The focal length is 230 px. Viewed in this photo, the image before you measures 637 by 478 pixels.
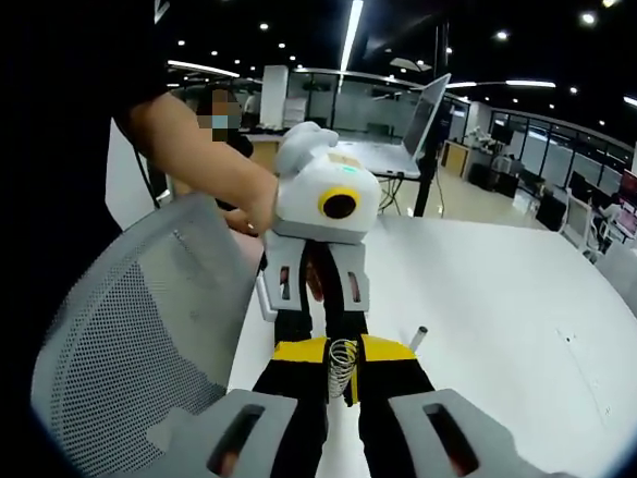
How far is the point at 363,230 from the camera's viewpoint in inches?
6.81

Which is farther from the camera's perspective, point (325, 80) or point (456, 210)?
point (325, 80)

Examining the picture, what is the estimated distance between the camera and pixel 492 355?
23.8 cm

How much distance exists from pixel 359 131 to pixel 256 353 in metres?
5.711

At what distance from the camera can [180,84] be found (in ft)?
13.780

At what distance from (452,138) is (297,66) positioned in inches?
171.83

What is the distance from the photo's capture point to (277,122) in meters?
5.084

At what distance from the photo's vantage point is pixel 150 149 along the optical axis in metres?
0.220

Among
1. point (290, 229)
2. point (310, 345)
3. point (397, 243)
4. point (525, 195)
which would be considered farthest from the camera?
point (525, 195)

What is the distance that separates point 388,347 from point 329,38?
17.884ft

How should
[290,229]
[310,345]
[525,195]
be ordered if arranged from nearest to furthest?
[310,345]
[290,229]
[525,195]

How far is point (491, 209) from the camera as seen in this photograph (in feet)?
10.068

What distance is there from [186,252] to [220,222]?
82mm

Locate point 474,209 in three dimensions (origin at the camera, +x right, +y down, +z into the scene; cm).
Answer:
(237.7, -45.2, 294.7)

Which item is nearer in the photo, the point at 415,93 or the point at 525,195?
the point at 525,195

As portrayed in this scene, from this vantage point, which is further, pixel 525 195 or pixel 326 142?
pixel 525 195

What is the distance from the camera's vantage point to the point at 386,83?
4.534 metres

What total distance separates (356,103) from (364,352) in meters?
5.925

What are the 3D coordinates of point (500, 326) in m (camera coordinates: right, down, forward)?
(0.307, 0.152, 0.283)

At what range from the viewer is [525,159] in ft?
11.903

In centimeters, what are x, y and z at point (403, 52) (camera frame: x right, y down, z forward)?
(173.5, -402.9, 351.7)

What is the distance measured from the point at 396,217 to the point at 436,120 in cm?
31.9

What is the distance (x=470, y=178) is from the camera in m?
4.191
